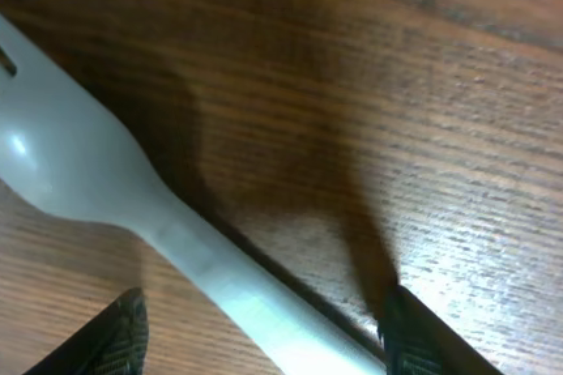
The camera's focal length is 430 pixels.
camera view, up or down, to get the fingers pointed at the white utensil up
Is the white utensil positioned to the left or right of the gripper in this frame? left
